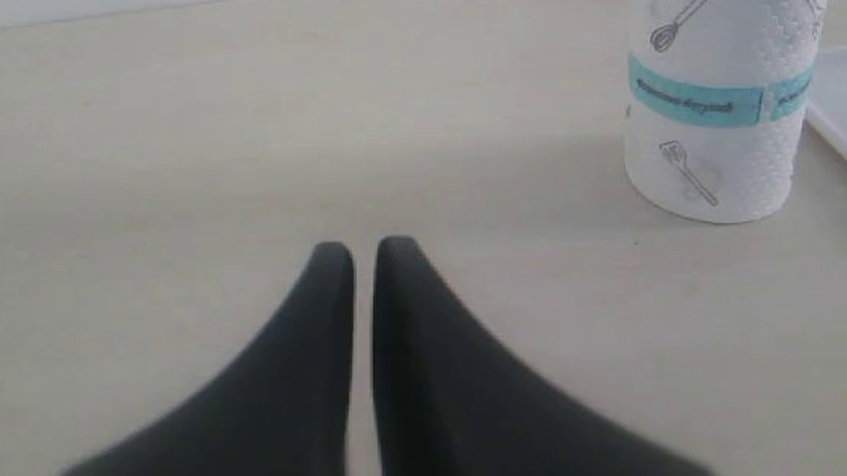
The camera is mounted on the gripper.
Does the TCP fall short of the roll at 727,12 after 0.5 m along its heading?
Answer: Nope.
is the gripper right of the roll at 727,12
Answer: Nope.
